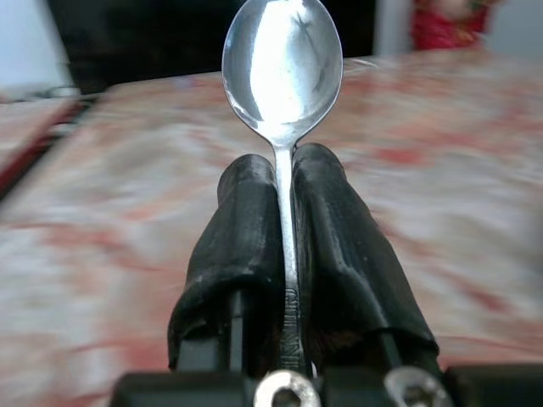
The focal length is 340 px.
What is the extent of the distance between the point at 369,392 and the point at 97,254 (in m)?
0.268

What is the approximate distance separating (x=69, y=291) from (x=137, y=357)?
0.086 meters

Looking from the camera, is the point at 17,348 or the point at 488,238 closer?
the point at 17,348

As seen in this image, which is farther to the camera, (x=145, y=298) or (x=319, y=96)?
(x=145, y=298)

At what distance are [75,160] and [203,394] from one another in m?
0.455

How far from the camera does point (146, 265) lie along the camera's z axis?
26.3cm

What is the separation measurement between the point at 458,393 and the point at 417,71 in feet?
3.009

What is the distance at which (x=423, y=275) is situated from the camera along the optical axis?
0.238 m

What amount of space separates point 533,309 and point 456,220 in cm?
9.0

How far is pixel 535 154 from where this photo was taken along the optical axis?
38.1 centimetres

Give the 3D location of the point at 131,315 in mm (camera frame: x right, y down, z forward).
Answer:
(-91, 76, 224)

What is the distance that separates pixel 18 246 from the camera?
293 millimetres

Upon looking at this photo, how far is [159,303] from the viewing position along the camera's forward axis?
232 mm

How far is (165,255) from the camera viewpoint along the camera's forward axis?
0.272 metres

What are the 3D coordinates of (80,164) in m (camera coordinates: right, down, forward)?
(-0.239, -0.045, 0.429)

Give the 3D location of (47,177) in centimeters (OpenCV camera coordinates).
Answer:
(-26.5, -2.7, 40.5)

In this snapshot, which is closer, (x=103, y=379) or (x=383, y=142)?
(x=103, y=379)

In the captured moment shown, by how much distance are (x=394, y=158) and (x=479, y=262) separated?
6.58 inches

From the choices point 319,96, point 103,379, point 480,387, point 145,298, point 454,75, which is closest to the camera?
point 480,387

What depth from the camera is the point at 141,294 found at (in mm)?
240

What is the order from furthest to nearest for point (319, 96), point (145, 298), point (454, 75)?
1. point (454, 75)
2. point (145, 298)
3. point (319, 96)

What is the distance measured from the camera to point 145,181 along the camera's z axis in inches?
14.83

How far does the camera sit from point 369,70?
33.35 inches
